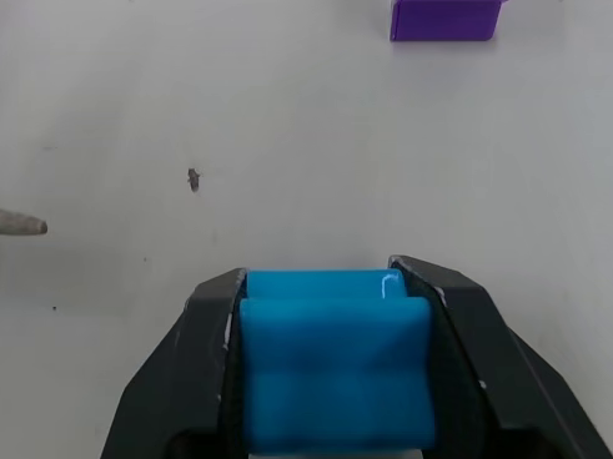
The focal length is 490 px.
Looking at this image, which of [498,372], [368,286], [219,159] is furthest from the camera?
[219,159]

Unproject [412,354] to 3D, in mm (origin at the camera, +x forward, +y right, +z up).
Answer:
(75, 16, -19)

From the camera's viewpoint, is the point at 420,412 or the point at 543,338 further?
the point at 543,338

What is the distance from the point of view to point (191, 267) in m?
0.11

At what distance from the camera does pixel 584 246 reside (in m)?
0.11

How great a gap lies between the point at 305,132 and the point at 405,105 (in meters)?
0.03

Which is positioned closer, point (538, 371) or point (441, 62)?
point (538, 371)

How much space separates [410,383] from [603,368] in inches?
1.90

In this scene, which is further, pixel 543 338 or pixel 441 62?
pixel 441 62

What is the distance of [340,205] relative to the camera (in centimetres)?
11.8

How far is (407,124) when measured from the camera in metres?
0.13

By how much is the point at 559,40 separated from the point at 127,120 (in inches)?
4.94

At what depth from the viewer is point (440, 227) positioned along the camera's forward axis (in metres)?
0.11

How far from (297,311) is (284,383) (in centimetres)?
1.1

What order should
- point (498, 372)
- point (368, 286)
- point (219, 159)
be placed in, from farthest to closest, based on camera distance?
point (219, 159) > point (368, 286) > point (498, 372)

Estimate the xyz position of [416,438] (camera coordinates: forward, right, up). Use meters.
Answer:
(0.072, 0.016, -0.031)

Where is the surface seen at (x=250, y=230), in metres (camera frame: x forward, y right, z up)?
(0.116, -0.013, 0.000)

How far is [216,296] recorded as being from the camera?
0.08m

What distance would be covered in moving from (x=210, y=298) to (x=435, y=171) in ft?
0.23

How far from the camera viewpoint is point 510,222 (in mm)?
112

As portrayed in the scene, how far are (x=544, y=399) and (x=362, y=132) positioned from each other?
0.273 ft

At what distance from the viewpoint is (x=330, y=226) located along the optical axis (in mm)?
115

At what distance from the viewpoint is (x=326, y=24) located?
0.15 metres
